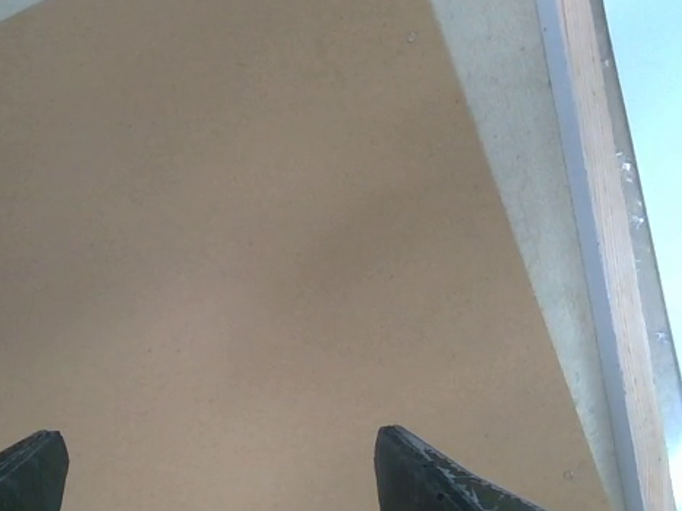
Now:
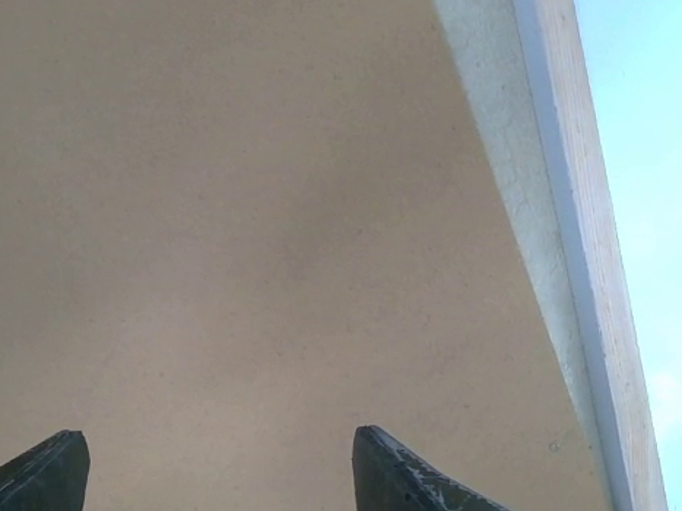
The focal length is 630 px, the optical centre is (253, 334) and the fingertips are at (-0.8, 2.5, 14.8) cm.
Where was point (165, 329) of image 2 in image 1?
[202, 354]
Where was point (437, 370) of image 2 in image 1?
[459, 401]
